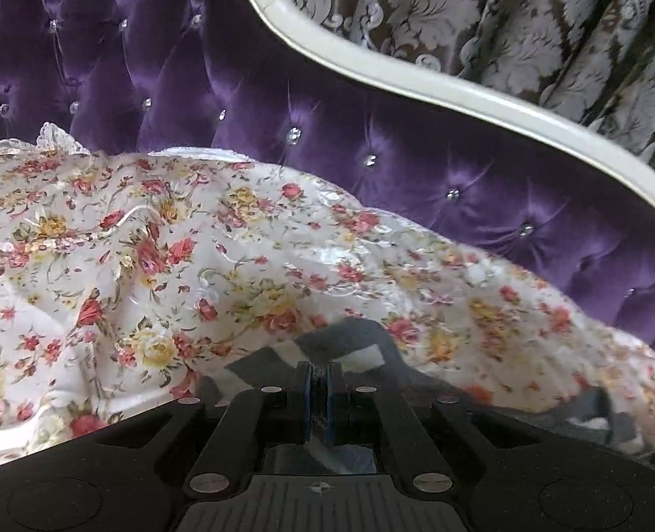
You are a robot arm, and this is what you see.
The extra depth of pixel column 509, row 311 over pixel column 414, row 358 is 0.089 m.
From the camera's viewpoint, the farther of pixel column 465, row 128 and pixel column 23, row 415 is pixel column 465, row 128.
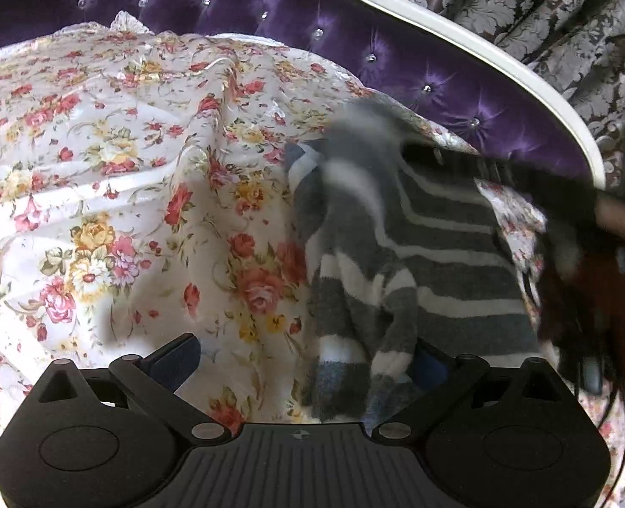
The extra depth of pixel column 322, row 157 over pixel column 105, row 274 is 0.076 m.
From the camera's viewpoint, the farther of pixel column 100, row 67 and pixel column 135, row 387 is pixel column 100, row 67.
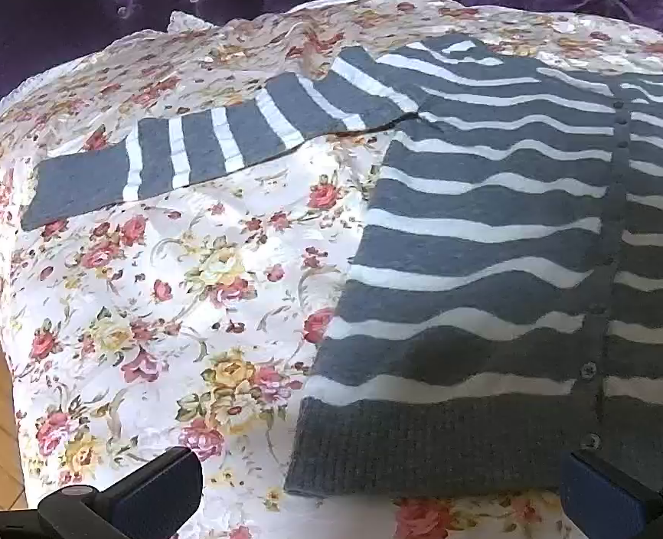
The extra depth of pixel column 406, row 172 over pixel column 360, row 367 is 0.104 m.
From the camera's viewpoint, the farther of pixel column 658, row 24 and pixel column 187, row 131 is pixel column 658, row 24.
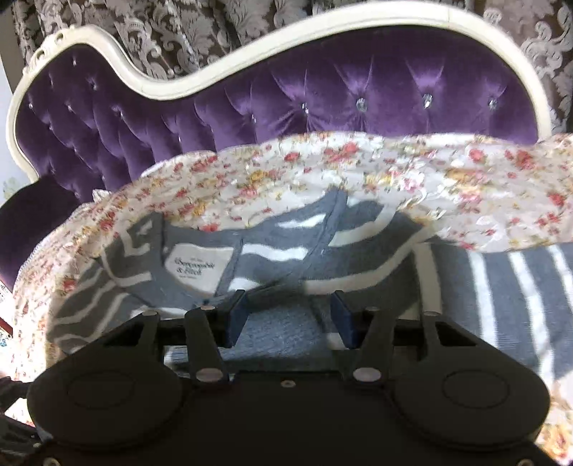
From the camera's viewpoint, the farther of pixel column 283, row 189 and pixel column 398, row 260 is pixel column 283, row 189.
